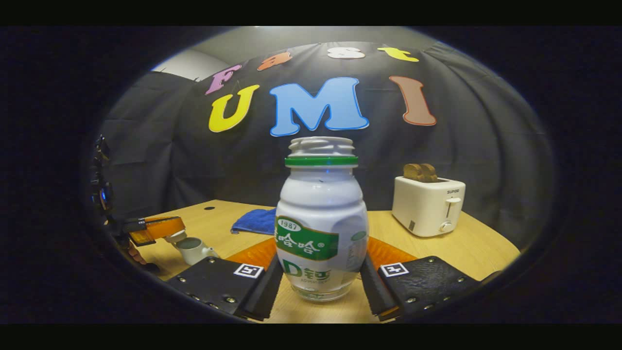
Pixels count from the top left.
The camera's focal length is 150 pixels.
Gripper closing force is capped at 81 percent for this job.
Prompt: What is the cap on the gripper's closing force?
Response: 81 percent

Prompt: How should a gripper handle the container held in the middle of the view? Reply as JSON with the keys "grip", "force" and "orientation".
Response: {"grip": "around the body from both sides", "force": "gentle but firm", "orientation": "keep upright"}

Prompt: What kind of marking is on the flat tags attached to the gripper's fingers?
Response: They carry black-and-white square patterns, like fiducial markers.

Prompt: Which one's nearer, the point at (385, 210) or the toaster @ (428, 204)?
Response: the toaster @ (428, 204)

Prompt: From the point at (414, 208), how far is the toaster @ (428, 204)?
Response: about 5.3 centimeters

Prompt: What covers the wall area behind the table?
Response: A dark, wrinkled cloth hangs behind the table.

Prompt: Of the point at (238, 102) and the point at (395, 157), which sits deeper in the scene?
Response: the point at (238, 102)

